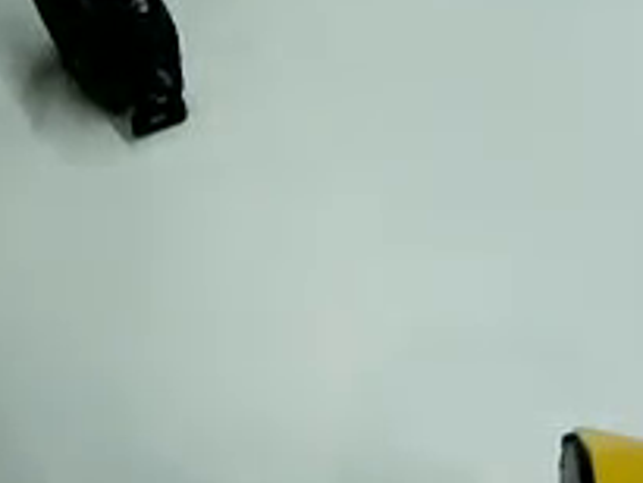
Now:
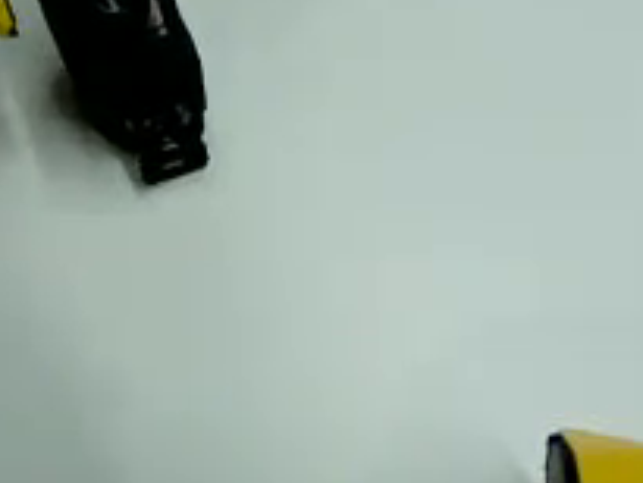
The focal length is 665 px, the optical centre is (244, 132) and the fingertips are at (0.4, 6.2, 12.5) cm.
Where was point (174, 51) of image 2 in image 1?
[154, 26]
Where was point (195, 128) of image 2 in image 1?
[176, 89]
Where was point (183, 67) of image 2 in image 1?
[163, 39]
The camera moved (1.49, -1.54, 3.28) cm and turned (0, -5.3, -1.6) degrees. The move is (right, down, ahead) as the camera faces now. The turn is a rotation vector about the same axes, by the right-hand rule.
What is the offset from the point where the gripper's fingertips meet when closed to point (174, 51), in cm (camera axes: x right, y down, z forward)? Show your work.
Match in image 1: (154, 26)
Lens distortion: small
With the camera's turn undone = (154, 26) rotated by (0, 5.3, 1.6) degrees = (219, 25)
Parallax in x = 219 - 174 = 45 px
Pixels from centre = 219 - 244 = -25 px
Depth = (focal length * move right - pixels from centre * move ahead) / parallax = (665 * 1.49 - (-25) * 3.28) / 45 = (990.85 - (-82)) / 45 = 1072.85 / 45 = 23.8 cm
Right of the camera = (x - centre x) * depth / focal length = (174 - 244) * 23.8 / 665 = -2.5 cm
Down from the camera = (y - centre y) * depth / focal length = (51 - 132) * 23.8 / 665 = -2.9 cm
Offset = (right, down, depth) - fingertips = (-2.5, -2.9, 23.8) - (0.4, 6.2, 12.5) = (-2.9, -9.1, 11.3) cm
Would the fingertips close on that exact spot? no
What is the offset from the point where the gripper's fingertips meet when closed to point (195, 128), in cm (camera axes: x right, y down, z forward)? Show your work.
Match in image 1: (176, 89)
Lens distortion: small
With the camera's turn undone = (176, 89) rotated by (0, 5.3, 1.6) degrees = (239, 88)
Parallax in x = 239 - 195 = 44 px
Pixels from centre = 239 - 244 = -5 px
Depth = (focal length * move right - pixels from centre * move ahead) / parallax = (665 * 1.49 - (-5) * 3.28) / 44 = (990.85 - (-16.4)) / 44 = 1007.25 / 44 = 22.9 cm
Right of the camera = (x - centre x) * depth / focal length = (195 - 244) * 22.9 / 665 = -1.7 cm
Down from the camera = (y - centre y) * depth / focal length = (128 - 132) * 22.9 / 665 = -0.1 cm
Offset = (right, down, depth) - fingertips = (-1.7, -0.1, 22.9) - (0.4, 6.2, 12.5) = (-2.1, -6.3, 10.4) cm
Would the fingertips close on that exact spot? no
